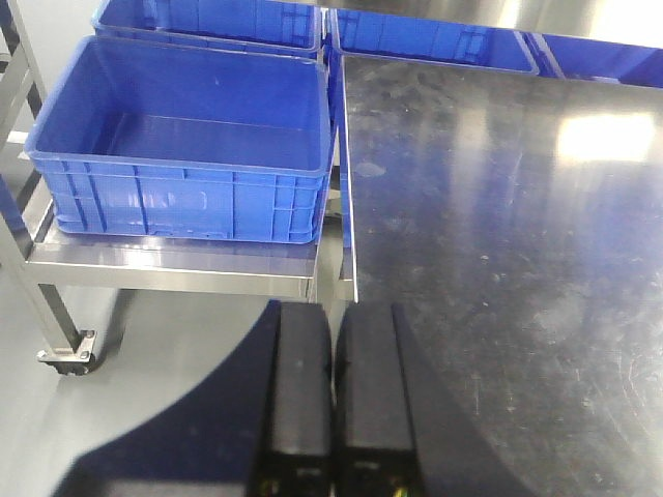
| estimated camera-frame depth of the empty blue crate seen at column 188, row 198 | 30.6 in |
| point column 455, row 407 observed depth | 3.4 in |
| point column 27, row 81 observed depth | 52.0 in |
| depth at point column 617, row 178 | 17.7 in |
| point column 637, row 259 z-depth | 15.1 in |
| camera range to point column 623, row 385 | 12.1 in |
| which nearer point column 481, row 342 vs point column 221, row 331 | point column 481, row 342 |
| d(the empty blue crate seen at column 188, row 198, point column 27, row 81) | 33.3 in |
